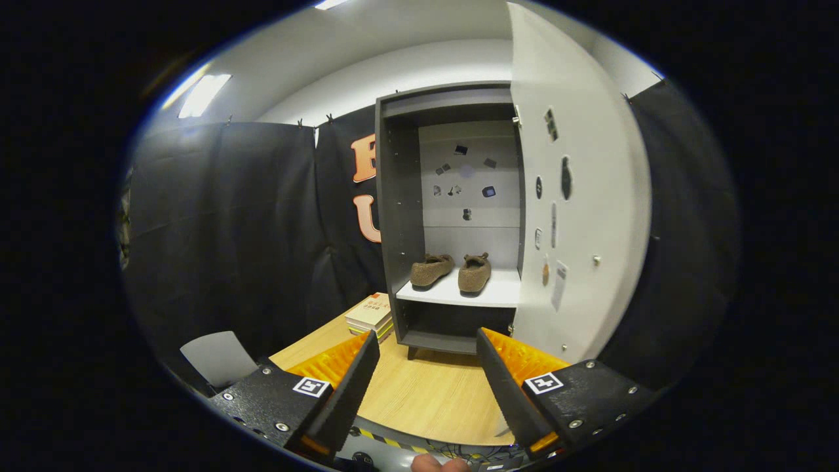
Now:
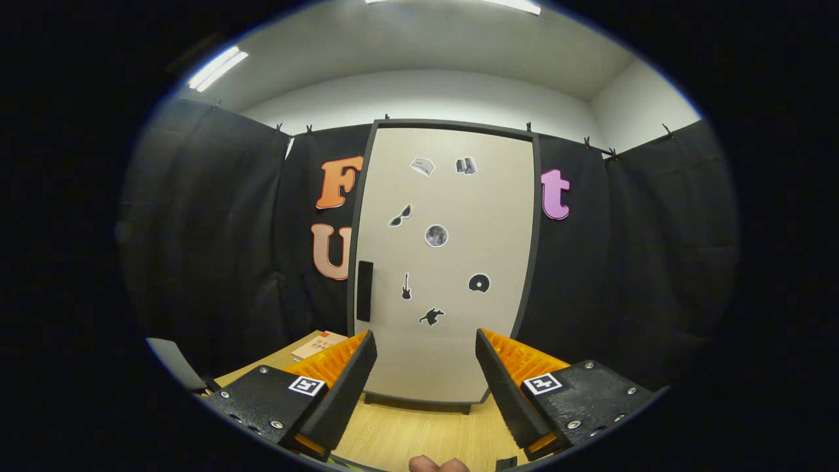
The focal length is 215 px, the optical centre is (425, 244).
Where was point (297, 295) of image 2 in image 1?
[351, 265]
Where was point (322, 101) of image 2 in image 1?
[334, 89]
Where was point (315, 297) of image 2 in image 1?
[367, 264]
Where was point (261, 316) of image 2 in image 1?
[319, 289]
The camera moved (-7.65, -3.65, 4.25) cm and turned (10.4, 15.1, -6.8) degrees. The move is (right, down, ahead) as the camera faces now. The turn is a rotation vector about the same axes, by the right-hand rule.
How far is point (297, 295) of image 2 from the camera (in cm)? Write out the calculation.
Same point in image 1: (351, 265)
Lens distortion: too large to triangulate
Depth by eye ≈ 94.3 cm
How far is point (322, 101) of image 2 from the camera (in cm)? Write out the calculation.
Same point in image 1: (334, 89)
Lens distortion: too large to triangulate
Depth by eye ≈ 102.2 cm
